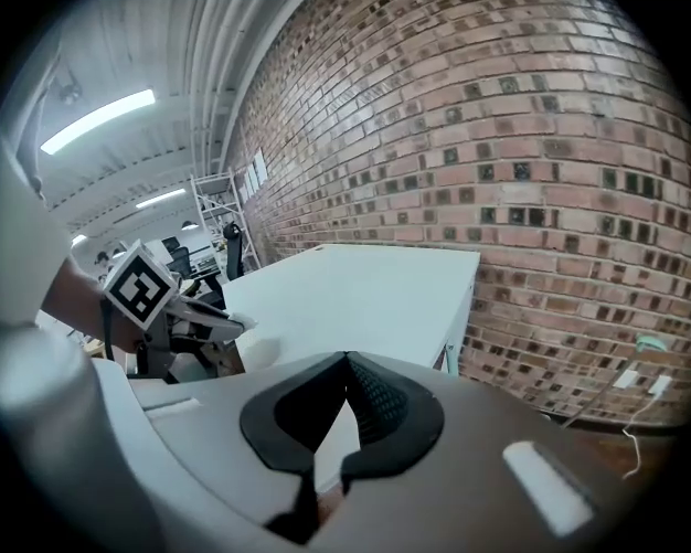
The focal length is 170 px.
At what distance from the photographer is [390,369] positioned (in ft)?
0.265

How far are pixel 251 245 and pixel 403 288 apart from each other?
2.780 meters

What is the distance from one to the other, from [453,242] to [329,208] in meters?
0.622

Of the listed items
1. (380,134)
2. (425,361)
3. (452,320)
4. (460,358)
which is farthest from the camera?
(460,358)

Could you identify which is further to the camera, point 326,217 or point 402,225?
point 326,217

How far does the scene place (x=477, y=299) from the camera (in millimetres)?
483

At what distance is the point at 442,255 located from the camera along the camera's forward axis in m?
0.456

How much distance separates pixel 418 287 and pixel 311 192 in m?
0.839

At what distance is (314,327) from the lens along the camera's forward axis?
0.285 meters

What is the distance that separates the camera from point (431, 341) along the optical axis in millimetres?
201

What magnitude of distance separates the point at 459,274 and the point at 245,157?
2237mm

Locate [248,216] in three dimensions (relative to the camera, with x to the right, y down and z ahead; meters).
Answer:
(-1.403, -0.857, 2.132)

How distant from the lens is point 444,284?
318 mm

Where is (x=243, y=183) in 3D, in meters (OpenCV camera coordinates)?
(-1.356, -1.219, 1.820)

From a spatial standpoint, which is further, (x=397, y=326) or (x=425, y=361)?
(x=397, y=326)

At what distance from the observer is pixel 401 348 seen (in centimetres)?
20.4

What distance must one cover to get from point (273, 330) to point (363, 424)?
26.1 centimetres

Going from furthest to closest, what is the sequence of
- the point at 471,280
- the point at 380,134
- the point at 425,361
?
the point at 380,134 > the point at 471,280 > the point at 425,361

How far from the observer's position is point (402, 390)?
61 mm

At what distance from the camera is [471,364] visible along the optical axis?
1.890ft

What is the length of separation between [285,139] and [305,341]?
120.6 cm

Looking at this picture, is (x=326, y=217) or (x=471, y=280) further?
(x=326, y=217)

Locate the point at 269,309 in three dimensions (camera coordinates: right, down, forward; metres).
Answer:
(-0.182, 0.080, 0.377)
